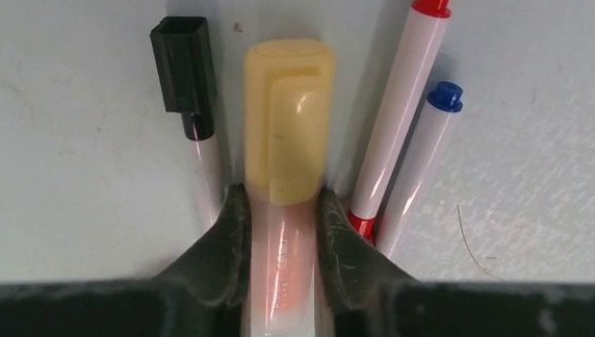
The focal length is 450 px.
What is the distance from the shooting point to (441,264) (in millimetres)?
168

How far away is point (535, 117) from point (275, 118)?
75 mm

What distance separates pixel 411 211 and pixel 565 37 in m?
0.067

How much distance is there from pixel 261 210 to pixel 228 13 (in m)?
0.055

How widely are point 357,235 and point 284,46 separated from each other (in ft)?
0.159

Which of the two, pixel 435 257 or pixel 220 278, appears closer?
pixel 220 278

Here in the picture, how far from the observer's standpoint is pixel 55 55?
0.412 ft

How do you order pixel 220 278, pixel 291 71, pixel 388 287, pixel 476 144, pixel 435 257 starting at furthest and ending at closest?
pixel 435 257
pixel 476 144
pixel 291 71
pixel 220 278
pixel 388 287

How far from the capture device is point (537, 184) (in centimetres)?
14.1

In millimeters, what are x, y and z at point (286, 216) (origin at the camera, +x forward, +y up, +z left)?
(121, -13, 3)

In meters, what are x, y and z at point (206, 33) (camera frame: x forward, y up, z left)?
(0.114, 0.035, 0.024)

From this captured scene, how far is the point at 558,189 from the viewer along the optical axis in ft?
0.466

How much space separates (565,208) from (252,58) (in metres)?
0.114

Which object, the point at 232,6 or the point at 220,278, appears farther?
the point at 232,6

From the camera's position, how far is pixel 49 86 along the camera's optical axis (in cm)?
13.2

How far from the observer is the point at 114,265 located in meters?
0.183

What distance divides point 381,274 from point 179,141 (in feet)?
0.275

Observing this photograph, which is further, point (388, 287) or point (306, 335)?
point (306, 335)

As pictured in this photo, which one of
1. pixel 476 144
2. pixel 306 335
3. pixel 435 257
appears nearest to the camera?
pixel 476 144

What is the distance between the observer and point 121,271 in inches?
7.30

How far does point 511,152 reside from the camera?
5.29 inches

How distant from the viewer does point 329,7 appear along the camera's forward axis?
0.112m

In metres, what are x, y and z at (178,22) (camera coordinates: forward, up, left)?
(0.112, 0.037, 0.030)
